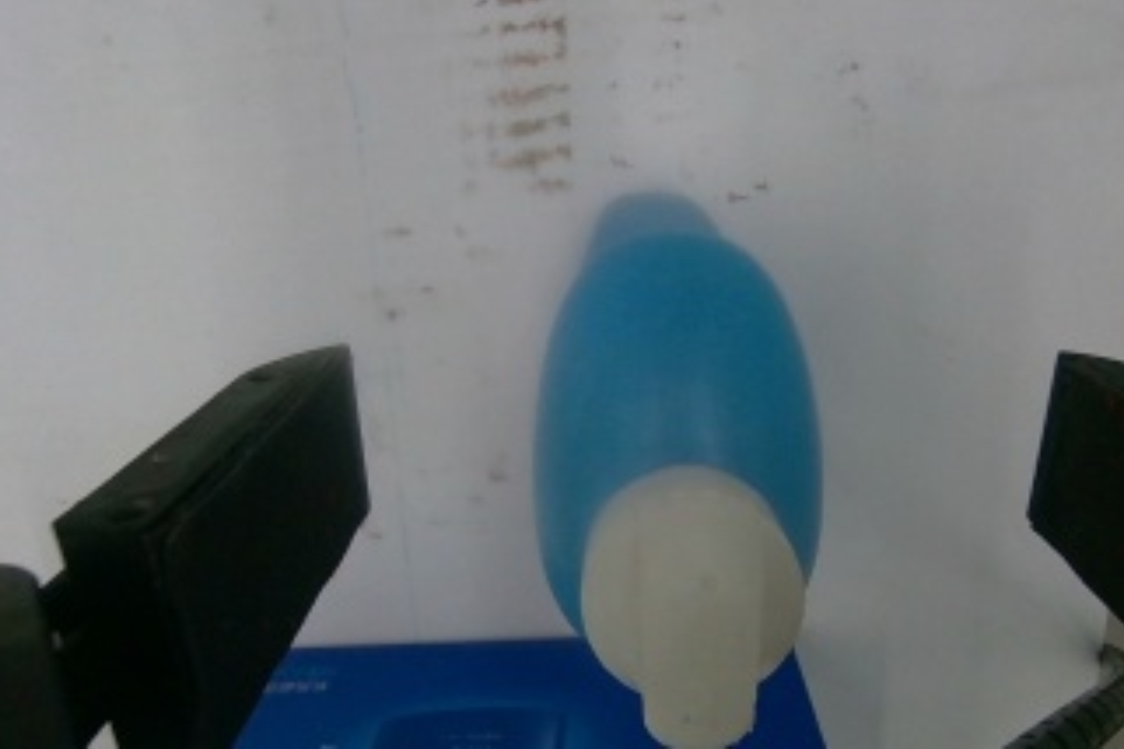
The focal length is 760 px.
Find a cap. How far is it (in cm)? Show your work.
Pixel: (688, 582)
Endpoints: (619, 490), (755, 685)
Apparent span = √((755 - 619)² + (685 - 490)²) = 238 px
Physical span ≈ 3.3 cm
Distance = focal length × physical span / apparent span = 760 × 3.3 / 238 = 10.5 cm
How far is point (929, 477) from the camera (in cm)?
29.8
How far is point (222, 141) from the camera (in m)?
0.264
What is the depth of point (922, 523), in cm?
30.3
